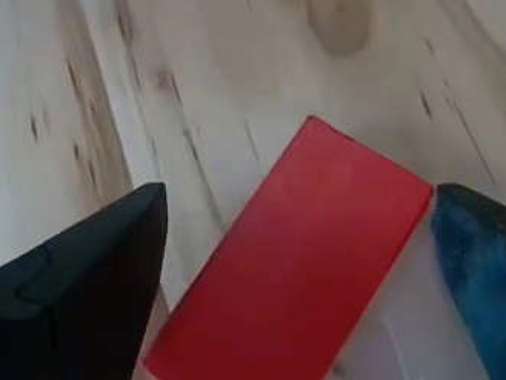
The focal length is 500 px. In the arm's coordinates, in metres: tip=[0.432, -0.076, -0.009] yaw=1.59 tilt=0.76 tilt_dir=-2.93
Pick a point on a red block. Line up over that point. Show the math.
Red block: at (294, 263)
Going straight down, the gripper lands at: (306, 208)
Offset right in the picture ≈ -0.002 m
Offset up in the picture ≈ -0.013 m
Picture right, in the arm's axes = (cos(yaw), sin(yaw)) = (cos(1.59), sin(1.59)) = (-0.019, 1.000)
Picture up, in the arm's axes = (-sin(yaw), cos(yaw)) = (-1.000, -0.019)
Move = offset right * picture right + offset up * picture up = -0.002 * (-0.019, 1.000) + (-0.013) * (-1.000, -0.019) = (0.013, -0.002) m
Goal = tip + move = (0.432, -0.076) + (0.013, -0.002) = (0.445, -0.078) m
Distance to move = sqrt(0.013^2 + (-0.002)^2) = 0.013 m
Lined up before the move (within 0.02 m)? 0.013 < 0.02, so yes
